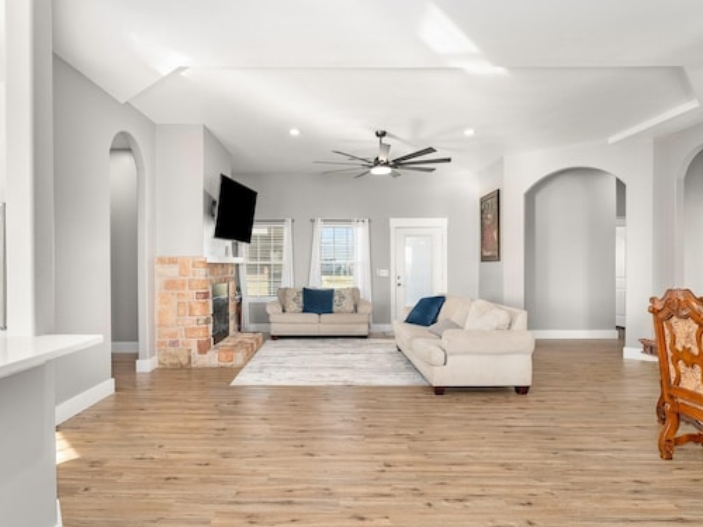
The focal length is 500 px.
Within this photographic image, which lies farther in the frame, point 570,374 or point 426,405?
point 570,374

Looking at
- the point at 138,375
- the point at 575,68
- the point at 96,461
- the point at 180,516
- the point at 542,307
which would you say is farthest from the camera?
the point at 542,307

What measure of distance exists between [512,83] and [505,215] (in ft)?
10.5

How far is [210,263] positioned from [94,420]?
2.62 m

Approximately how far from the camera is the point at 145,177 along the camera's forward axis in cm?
551

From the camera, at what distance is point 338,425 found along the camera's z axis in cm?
371

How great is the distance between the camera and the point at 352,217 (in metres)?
9.13

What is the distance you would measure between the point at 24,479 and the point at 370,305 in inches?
265

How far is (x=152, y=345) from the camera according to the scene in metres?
5.61

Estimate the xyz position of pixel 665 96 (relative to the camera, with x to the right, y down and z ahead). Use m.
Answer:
(3.07, -1.64, 5.00)

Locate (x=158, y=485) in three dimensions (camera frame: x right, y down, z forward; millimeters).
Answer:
(-1050, 1206, 2654)

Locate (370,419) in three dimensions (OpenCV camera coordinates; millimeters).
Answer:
(145, 1211, 3855)

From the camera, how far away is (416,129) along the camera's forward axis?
618 centimetres

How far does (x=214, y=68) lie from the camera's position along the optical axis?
4.02 m

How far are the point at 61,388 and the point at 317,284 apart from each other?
5.55m

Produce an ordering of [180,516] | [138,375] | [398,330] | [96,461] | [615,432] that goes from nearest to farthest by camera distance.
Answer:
[180,516], [96,461], [615,432], [138,375], [398,330]

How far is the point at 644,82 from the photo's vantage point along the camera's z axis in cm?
467

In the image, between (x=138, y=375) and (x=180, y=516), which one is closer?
(x=180, y=516)

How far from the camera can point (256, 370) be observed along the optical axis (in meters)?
5.58

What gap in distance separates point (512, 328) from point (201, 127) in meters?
4.12

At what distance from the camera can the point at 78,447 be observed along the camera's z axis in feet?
10.4

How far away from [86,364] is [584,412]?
4157mm

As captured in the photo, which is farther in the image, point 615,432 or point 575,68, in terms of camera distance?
point 575,68
